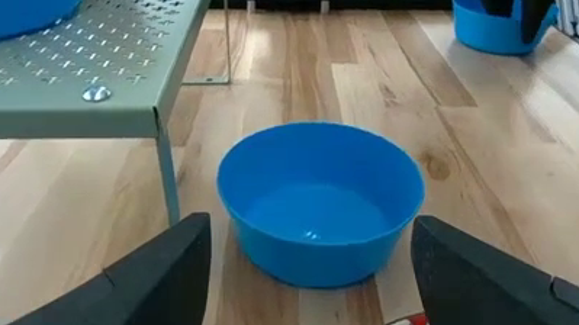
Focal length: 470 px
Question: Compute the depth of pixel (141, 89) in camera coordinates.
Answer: 174 mm

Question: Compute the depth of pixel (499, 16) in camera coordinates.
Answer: 555 mm

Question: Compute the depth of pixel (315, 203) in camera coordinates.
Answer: 325 mm

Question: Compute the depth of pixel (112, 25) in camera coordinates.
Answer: 235 mm

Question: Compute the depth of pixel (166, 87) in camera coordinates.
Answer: 179 mm

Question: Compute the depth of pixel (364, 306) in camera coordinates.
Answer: 267 mm

